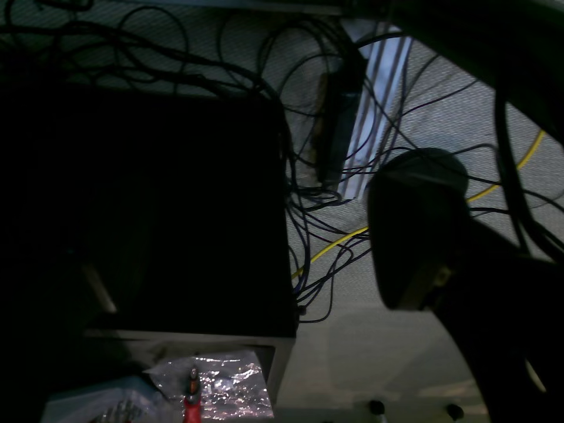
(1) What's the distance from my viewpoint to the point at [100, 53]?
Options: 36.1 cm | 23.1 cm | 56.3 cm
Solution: 56.3 cm
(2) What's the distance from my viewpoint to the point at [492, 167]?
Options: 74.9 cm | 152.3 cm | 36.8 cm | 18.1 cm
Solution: 74.9 cm
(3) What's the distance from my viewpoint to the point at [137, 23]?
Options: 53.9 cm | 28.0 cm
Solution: 53.9 cm
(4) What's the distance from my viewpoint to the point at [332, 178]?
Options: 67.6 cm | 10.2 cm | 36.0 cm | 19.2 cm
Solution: 67.6 cm
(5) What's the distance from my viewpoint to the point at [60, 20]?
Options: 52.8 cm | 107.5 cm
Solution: 52.8 cm
